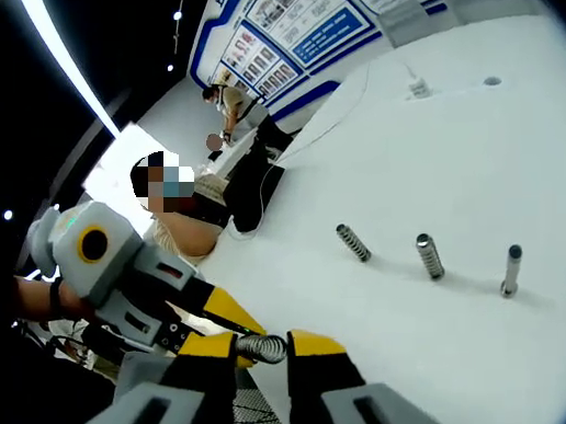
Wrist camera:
Looking at the surface at [106, 291] and the surface at [87, 84], what sits nearer the lens is the surface at [106, 291].
The extra depth of the surface at [108, 192] over the surface at [225, 35] is 2.8ft.
From where the picture was taken, the surface at [438, 83] is about 1.2ft away.
Measured from the camera, the surface at [105, 308] is 0.4ft away.
From the lens, the surface at [319, 46] is about 6.7ft away.
The real-world distance between the surface at [319, 46] and the surface at [225, 35] is approximately 4.7ft.
The distance of the surface at [108, 192] from the surface at [105, 308] is about 14.7ft.
